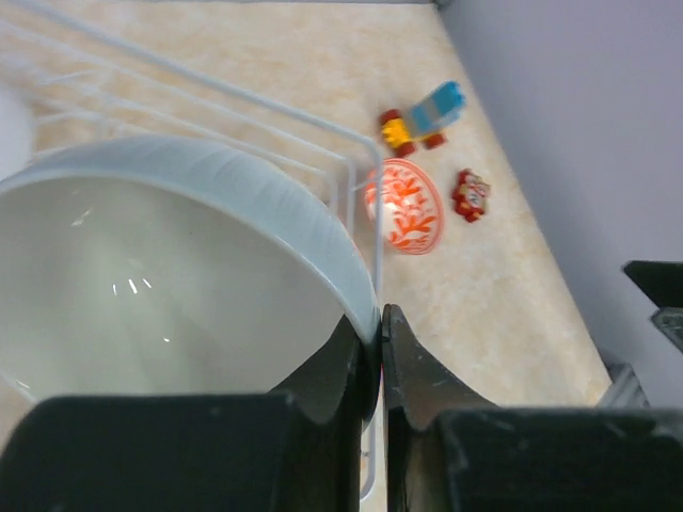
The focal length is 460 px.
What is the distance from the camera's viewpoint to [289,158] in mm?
519

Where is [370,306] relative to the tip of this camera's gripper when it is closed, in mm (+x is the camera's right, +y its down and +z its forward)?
(-3, -6, -25)

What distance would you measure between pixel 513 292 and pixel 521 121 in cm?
31.1

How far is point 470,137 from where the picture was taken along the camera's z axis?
70.9 centimetres

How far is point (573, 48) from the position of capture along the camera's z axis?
670 millimetres

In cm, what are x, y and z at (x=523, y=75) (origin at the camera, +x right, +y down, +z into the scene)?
(30.1, -29.9, 74.0)

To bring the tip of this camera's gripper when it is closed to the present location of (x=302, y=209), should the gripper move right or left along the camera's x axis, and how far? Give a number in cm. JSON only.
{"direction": "left", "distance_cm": 2.0}

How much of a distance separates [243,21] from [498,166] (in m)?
0.43

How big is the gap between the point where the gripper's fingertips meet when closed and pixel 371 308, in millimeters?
25

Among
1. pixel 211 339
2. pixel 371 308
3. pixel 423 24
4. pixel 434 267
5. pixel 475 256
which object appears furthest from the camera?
pixel 423 24

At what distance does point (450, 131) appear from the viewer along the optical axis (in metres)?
0.69

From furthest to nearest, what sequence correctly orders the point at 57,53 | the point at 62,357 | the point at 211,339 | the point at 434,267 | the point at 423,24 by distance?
the point at 423,24 → the point at 434,267 → the point at 57,53 → the point at 211,339 → the point at 62,357

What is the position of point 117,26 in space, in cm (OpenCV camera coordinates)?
(-21.5, -22.2, 45.7)

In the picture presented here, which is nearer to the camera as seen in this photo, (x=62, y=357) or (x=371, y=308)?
(x=371, y=308)

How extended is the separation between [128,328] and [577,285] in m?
0.80

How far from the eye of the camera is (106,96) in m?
0.43

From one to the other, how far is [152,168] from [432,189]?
0.47 metres

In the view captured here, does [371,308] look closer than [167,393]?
Yes

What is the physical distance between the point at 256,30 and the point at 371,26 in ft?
0.64

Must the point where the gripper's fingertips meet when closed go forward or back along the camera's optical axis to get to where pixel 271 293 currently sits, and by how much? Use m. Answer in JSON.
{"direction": "forward", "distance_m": 0.025}

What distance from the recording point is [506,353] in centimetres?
62.1

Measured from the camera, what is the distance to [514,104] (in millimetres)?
768

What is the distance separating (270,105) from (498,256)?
38.4 centimetres

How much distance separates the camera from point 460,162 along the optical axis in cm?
67.9

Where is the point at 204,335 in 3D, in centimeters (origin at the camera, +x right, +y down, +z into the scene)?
(-5.3, 3.1, 18.3)

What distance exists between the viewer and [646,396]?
774 mm

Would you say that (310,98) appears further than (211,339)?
Yes
